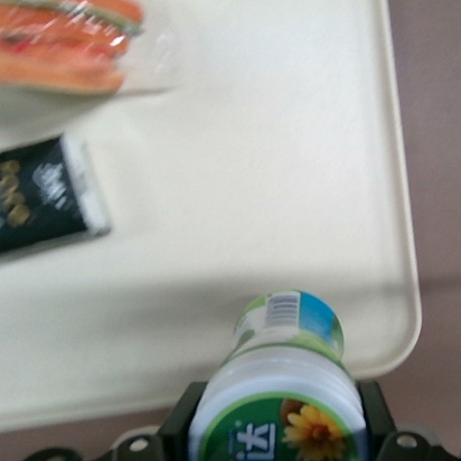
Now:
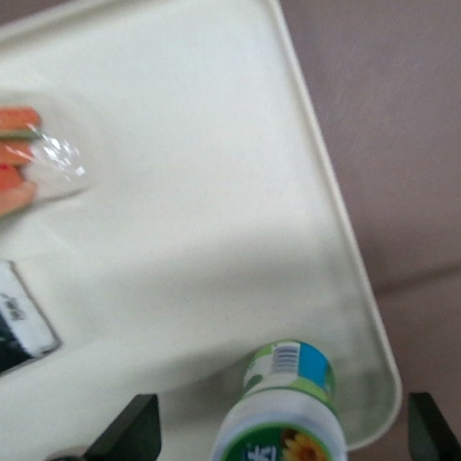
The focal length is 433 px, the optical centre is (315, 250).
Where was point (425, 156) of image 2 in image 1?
out of view
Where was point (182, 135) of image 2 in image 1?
[270, 59]
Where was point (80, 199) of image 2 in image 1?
[162, 97]
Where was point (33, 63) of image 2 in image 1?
out of view
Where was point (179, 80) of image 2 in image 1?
[278, 10]
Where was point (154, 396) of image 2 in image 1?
on the gripper
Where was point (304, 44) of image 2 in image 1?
[393, 4]
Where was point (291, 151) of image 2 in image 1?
[363, 94]
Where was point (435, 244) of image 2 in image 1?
out of view
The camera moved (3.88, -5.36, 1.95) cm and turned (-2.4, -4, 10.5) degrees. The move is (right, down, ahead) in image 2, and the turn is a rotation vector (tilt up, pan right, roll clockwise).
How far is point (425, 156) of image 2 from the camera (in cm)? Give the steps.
Same point in image 1: out of view, so can't triangulate
Depth by eye ≈ 22.0 cm
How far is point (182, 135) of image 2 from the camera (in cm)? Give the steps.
Same point in image 1: (270, 59)
Lens distortion: small
With the camera's turn undone = (270, 59) rotated by (2.4, 4, -10.5) degrees = (264, 47)
Shift in y = 47 − 135 = -88 px
Pixels from centre = 47 − 250 = -203 px
Depth = (focal length × move down − pixels from centre × move ahead) / shift = (433 × (-5.36) − (-203) × 1.95) / (-88) = (-2320.88 − (-395.85)) / (-88) = -1925.03 / (-88) = 21.9 cm
